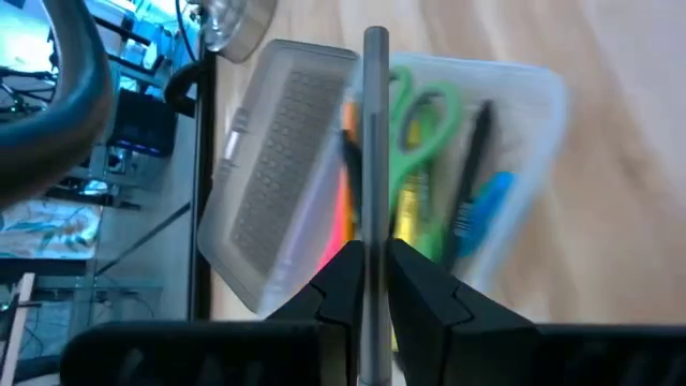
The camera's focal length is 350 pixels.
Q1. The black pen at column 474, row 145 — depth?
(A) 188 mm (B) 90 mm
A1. A

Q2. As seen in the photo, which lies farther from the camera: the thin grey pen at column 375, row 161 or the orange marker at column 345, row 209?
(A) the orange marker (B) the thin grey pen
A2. A

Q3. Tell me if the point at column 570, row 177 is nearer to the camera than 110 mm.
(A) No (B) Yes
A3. A

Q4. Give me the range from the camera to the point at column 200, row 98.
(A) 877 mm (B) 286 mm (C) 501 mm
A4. C

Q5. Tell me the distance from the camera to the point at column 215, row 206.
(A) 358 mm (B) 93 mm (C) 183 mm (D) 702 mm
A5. A

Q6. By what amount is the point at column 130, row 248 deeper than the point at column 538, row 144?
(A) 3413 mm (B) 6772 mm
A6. A

